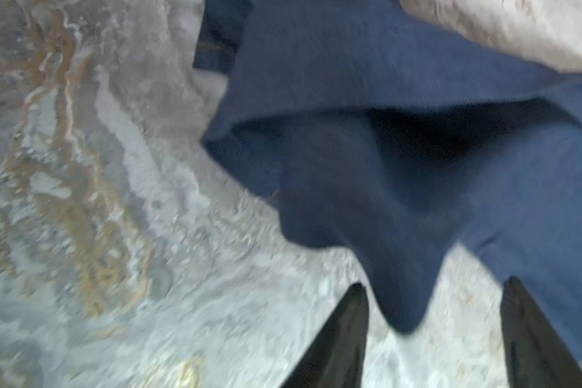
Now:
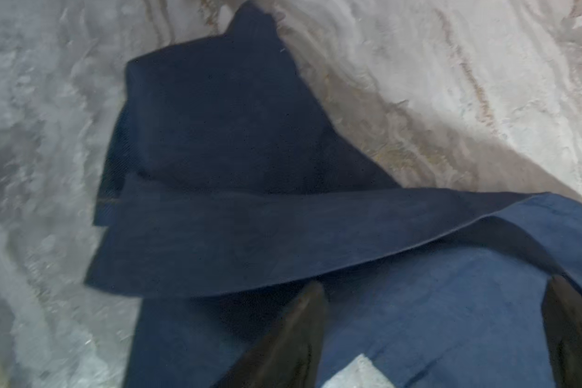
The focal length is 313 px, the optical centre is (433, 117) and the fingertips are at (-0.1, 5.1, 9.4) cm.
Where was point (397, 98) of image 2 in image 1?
out of view
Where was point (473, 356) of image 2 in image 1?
[538, 225]
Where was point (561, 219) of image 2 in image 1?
out of view
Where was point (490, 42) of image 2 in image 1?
out of view
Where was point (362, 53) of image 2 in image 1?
out of view
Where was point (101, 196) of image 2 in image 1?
[201, 40]
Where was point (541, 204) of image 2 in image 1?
out of view
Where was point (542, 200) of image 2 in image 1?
out of view
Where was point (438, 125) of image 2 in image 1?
[482, 10]
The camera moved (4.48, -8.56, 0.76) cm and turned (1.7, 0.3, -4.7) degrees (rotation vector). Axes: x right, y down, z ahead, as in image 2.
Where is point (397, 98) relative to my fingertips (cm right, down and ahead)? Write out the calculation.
Same point in image 1: out of view, so can't triangulate
Depth ≈ 26.4 cm
Right of the camera = (x - centre x) · depth / focal length = (397 - 433) · 26.4 / 313 = -3.0 cm
Down from the camera = (y - centre y) · depth / focal length = (98 - 117) · 26.4 / 313 = -1.6 cm
From the fingertips = (right, down, depth) - fingertips = (-3.0, -1.6, 26.4) - (-0.1, 5.1, 9.4) = (-2.9, -6.7, 17.0) cm
If I closed now, would that point be between the fingertips? no
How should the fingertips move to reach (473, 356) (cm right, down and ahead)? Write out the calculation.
Same point in image 1: (538, 225)
Lens distortion: small, but non-square pixels can throw off triangulation
Depth ≈ 26.0 cm
Right of the camera ≈ 3.4 cm
Down from the camera ≈ 18.5 cm
From the fingertips = (right, down, depth) - fingertips = (3.4, 18.5, 26.0) - (-0.1, 5.1, 9.4) = (3.5, 13.4, 16.6) cm
If I closed now, would that point be between the fingertips? no
